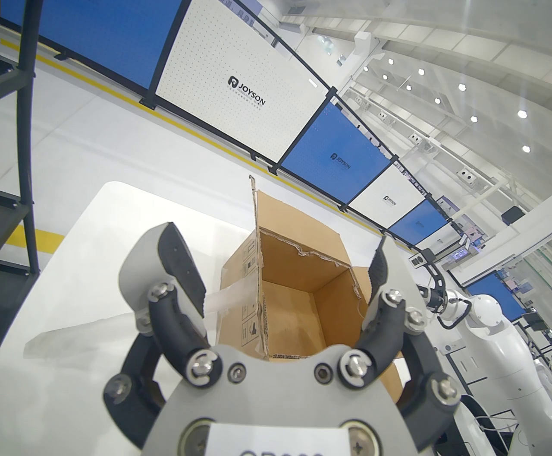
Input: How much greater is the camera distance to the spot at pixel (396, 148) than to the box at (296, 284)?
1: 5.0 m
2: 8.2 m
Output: 1
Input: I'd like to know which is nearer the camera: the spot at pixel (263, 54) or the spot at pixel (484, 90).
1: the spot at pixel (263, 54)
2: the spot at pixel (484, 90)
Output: 1
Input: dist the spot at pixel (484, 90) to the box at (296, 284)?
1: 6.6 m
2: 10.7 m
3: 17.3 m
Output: 1
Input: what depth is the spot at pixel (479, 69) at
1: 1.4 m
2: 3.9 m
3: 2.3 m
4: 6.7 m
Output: 2
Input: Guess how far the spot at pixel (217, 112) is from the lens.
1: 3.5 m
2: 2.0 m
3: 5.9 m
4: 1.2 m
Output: 2
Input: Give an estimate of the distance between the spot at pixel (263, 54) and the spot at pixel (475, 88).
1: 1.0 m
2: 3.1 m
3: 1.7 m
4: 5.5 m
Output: 4
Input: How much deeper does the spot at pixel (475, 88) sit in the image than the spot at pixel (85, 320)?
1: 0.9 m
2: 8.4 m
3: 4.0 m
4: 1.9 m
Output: 3
